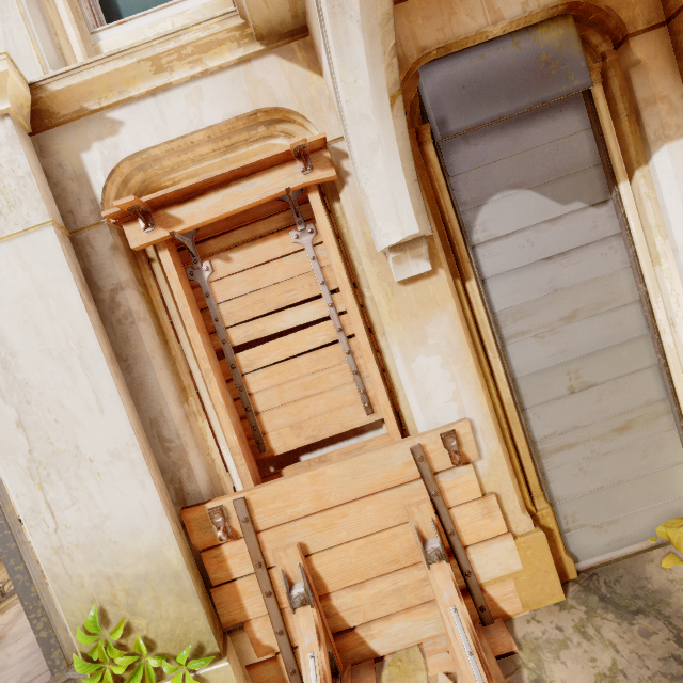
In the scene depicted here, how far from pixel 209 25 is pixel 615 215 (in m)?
3.22

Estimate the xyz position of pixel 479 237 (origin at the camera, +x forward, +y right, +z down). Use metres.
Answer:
(2.67, 1.08, -0.81)

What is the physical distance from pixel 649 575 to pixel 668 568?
0.16 meters

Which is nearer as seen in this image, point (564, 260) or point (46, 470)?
point (46, 470)

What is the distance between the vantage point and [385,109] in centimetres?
191

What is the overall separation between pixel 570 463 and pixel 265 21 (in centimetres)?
392

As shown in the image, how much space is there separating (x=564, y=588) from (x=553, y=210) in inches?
118

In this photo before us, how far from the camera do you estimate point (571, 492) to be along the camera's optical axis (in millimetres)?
2811

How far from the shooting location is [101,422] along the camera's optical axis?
2.32 m

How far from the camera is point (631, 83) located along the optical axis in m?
2.48

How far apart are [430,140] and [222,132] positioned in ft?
5.06

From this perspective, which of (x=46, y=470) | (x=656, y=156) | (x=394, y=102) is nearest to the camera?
(x=394, y=102)

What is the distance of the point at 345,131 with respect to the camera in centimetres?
214

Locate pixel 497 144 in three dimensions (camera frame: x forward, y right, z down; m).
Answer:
(2.63, 1.20, -1.51)

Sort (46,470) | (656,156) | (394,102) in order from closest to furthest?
(394,102) → (46,470) → (656,156)

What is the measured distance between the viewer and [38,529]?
237 centimetres

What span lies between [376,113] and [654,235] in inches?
92.3

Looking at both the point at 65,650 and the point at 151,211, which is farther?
the point at 65,650

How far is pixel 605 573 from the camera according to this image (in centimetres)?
272

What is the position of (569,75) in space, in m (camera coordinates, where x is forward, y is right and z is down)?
(2.51, 1.67, -1.95)

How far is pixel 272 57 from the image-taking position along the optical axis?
239cm

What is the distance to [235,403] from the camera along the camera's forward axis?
2.75m

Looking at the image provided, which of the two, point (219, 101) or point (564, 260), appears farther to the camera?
point (564, 260)
